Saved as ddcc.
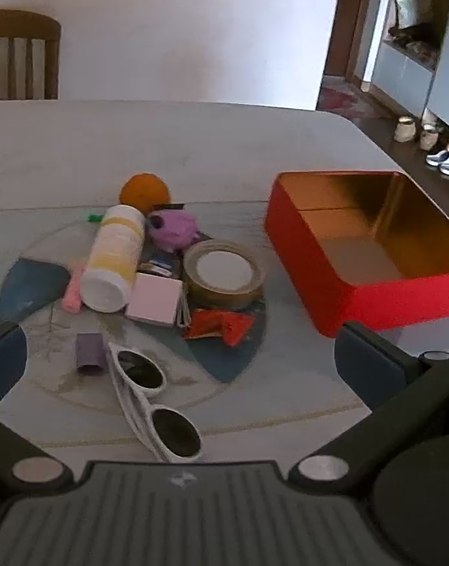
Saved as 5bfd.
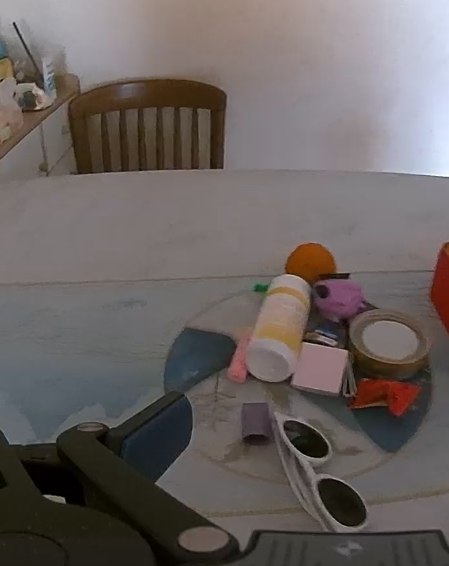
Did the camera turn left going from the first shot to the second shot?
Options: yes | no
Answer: yes
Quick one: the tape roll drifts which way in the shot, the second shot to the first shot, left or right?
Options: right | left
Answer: left
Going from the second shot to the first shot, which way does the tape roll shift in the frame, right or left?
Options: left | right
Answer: left
